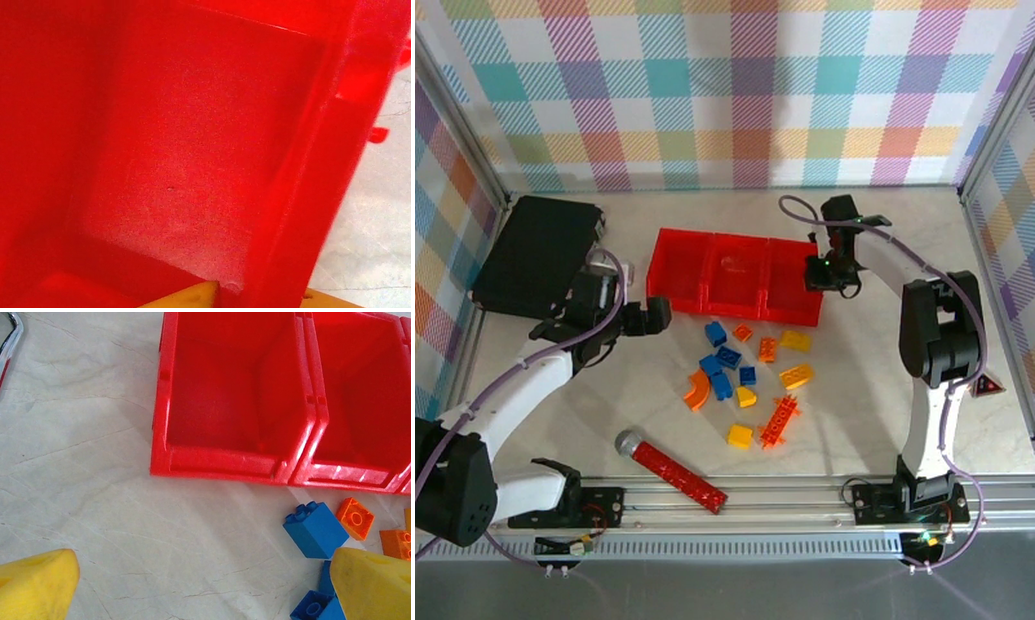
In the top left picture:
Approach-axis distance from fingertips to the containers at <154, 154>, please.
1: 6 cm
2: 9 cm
1: 6 cm
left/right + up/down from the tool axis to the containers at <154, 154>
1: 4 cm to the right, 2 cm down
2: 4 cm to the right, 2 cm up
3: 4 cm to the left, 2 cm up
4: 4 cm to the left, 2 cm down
3: 4 cm to the left, 2 cm up
